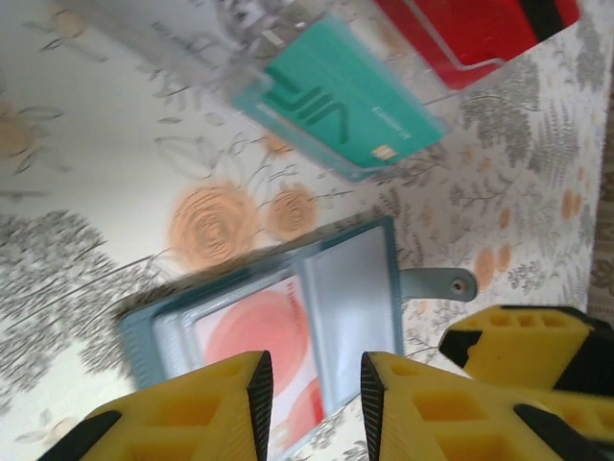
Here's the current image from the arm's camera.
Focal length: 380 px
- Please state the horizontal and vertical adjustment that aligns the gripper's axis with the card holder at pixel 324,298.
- Aligning the claw with the card holder at pixel 324,298 in gripper coordinates takes 5 mm right and 44 mm down.
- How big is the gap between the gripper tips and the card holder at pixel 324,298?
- About 100 mm from the card holder at pixel 324,298.
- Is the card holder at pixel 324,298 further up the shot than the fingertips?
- Yes.
